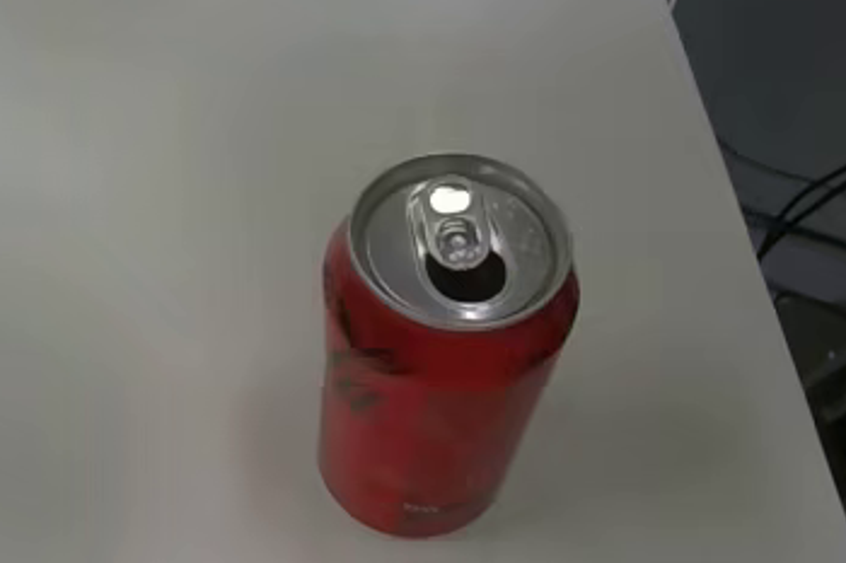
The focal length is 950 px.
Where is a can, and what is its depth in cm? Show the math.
Location: (443, 315)
Edges: (327, 341), (559, 348)
Size in pixels = sqrt((559 - 327)^2 + (348 - 341)^2) = 232 px
Physical size: about 5.9 cm
Distance = focal length * physical size / size in pixels = 950 * 5.9 / 232 = 24.2 cm
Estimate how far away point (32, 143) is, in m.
0.415
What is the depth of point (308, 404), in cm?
34.9
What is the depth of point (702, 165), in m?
0.408
